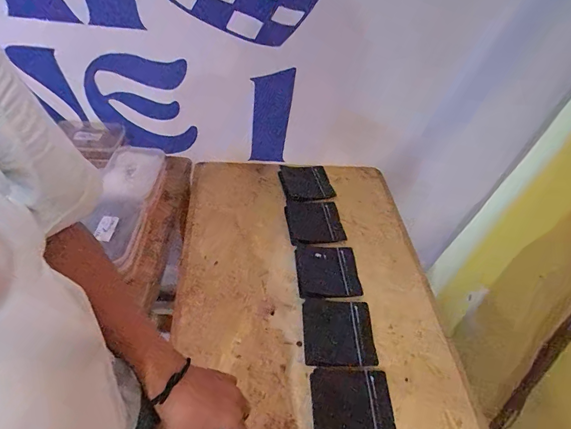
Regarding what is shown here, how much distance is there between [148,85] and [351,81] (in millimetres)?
663

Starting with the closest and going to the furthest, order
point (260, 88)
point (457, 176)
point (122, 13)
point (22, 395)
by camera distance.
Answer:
point (22, 395) → point (122, 13) → point (260, 88) → point (457, 176)

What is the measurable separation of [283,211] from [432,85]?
565 mm

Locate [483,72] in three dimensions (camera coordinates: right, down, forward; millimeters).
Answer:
(496, -355, 858)

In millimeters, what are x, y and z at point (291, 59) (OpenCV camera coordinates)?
(19, -527, 1164)

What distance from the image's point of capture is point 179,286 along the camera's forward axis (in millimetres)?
737

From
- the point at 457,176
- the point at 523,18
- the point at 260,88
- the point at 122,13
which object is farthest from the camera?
the point at 457,176

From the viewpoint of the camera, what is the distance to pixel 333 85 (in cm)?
121.2

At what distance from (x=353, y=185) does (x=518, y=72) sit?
1.657 ft

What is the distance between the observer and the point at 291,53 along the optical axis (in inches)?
44.44

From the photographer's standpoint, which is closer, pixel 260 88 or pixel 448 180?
pixel 260 88

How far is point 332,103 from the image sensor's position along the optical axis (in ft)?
4.28

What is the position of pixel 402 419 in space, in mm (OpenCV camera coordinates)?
(208, 365, 610)

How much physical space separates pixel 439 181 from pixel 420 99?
518 mm

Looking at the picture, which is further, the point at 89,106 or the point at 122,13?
the point at 89,106

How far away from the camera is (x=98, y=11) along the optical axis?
66.9 centimetres

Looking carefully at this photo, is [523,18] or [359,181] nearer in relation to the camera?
[523,18]

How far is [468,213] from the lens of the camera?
1498 millimetres

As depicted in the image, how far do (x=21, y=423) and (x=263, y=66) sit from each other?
0.73m

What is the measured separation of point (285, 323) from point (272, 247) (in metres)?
0.20

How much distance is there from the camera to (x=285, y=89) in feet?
2.76

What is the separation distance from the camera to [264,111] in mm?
916

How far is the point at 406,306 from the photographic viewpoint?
30.42 inches
